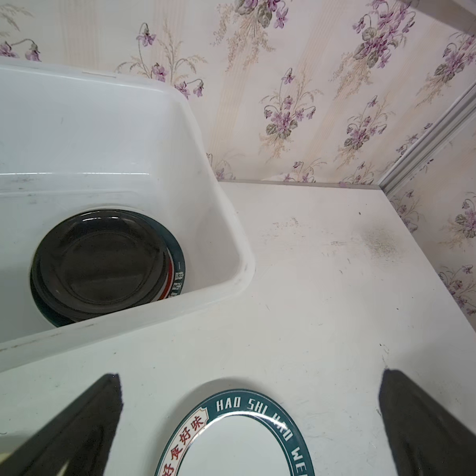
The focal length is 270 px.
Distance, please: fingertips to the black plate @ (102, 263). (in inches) 12.3 in
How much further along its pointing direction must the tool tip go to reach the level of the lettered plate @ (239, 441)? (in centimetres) 11.0 cm
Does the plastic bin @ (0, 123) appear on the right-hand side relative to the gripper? no
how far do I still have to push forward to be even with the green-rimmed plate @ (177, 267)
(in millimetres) 252 mm
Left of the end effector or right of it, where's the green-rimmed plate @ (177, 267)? left
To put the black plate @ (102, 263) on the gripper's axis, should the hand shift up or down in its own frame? down
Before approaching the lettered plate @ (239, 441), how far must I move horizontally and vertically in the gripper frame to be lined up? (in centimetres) 1.6 cm left, then 24.7 cm down
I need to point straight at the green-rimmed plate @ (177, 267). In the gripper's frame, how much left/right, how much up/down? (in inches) 4.2 in left, then 4.7 in down
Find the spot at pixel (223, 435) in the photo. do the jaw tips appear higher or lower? higher
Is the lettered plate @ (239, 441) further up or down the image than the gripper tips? down
